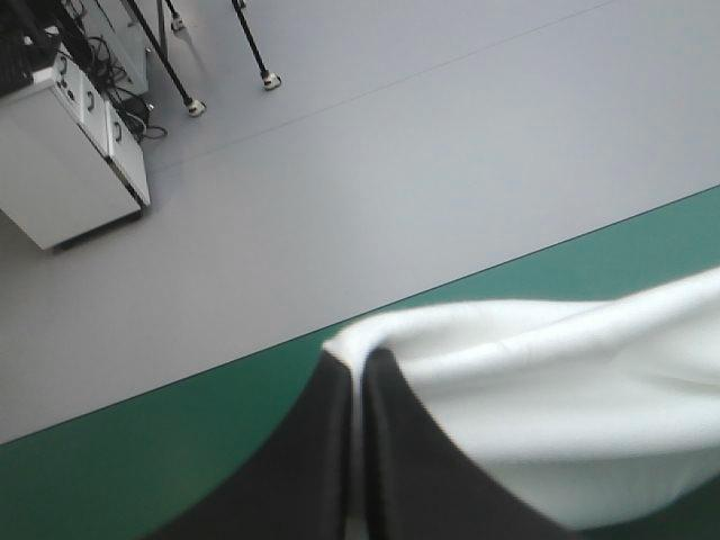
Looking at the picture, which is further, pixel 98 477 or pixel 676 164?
pixel 676 164

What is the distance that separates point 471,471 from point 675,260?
1.766 feet

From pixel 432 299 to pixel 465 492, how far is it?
504 millimetres

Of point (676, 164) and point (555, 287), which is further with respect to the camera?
point (676, 164)

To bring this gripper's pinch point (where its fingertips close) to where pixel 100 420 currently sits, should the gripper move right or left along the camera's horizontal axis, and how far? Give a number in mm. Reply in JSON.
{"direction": "left", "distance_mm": 257}

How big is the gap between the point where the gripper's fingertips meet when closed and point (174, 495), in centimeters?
44.7

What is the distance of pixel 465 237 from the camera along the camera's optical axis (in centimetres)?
105.6

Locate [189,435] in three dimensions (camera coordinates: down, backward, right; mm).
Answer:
(183, -529, -157)

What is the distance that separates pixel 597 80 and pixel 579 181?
0.315 m

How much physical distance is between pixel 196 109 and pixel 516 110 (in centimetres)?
101.0

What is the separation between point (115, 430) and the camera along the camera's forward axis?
0.552m

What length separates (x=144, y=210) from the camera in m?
1.494

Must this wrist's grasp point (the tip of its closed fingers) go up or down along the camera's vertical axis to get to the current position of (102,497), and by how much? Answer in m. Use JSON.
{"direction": "down", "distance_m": 0.199}

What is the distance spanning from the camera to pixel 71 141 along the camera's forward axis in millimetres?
1305

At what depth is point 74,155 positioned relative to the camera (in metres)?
1.330

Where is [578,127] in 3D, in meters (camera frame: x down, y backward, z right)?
(-0.236, -1.151, 0.459)

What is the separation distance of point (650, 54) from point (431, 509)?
1.397 metres

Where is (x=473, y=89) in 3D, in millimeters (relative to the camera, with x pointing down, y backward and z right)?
(-369, -1346, 283)

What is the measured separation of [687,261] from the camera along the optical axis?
20.70 inches

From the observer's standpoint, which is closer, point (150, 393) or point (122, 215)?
point (150, 393)

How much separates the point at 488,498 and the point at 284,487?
2.5cm

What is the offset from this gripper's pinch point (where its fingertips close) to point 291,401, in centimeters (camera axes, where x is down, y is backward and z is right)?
(11.8, -40.6, -6.2)

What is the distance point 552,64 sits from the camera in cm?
131.3

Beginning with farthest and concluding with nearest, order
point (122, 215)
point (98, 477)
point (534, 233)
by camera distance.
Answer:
1. point (122, 215)
2. point (534, 233)
3. point (98, 477)

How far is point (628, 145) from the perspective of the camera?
1.080 meters

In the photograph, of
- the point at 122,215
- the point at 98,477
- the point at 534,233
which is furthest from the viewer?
the point at 122,215

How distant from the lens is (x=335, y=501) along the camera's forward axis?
0.217 feet
